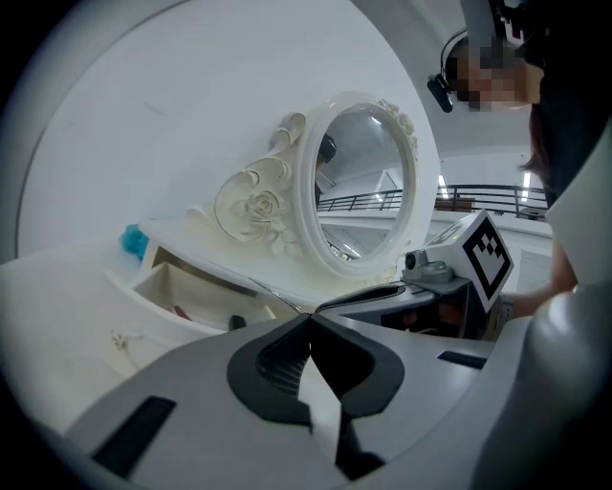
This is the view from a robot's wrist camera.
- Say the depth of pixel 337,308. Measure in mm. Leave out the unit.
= 124
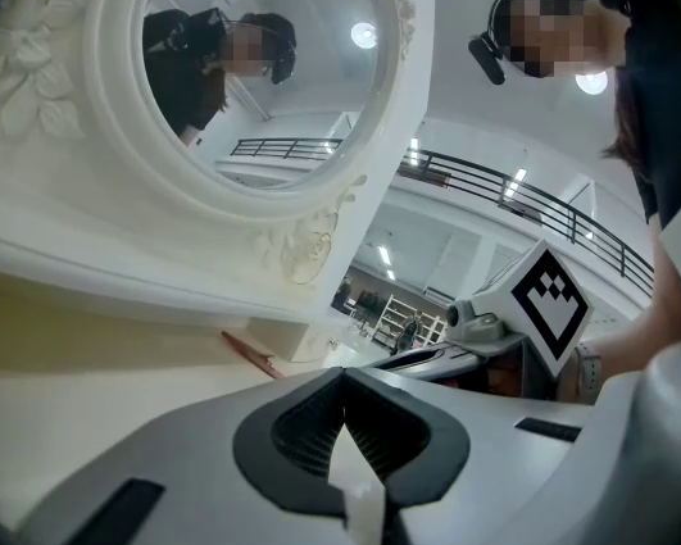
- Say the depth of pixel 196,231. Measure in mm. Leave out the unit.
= 169
